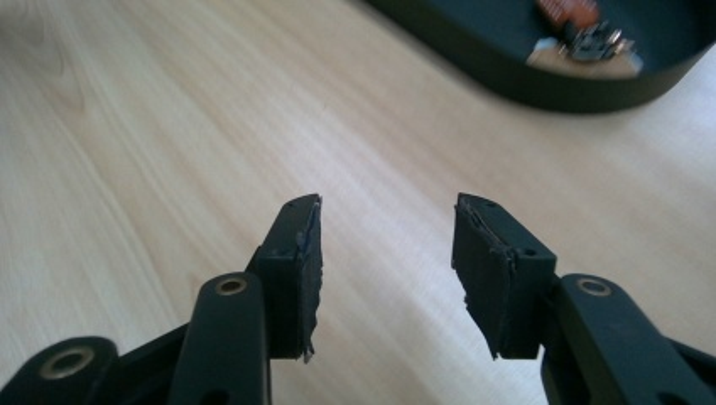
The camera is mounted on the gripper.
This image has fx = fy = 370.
Query: What depth would a depth sensor at the camera report for the charm located at column 581, row 37? Report lengths in mm. A rough figure will do. Spell it out.
Result: two hundred three millimetres
Query: The point at column 593, row 37 and the charm located at column 581, row 37: distance? Report lengths in mm. A rough figure will do. Spell it out.
Result: seven millimetres
Query: Let me know the depth of the point at column 58, row 205. Report lengths in mm. A rough figure will do. Spell it out.
Result: one hundred ninety-seven millimetres
Query: How far away from the viewer does the point at column 73, row 88 sit? Report lengths in mm. A rough figure will do. Spell it out.
Result: two hundred thirty-three millimetres
Query: How far off is the point at column 593, row 37 from whoever took this picture? Report lengths in mm. A rough figure will do. Spell it out.
Result: two hundred three millimetres
Query: Relative to the camera, is the point at column 341, row 189 farther off than the point at column 32, row 127? Return a boolean.
Result: false
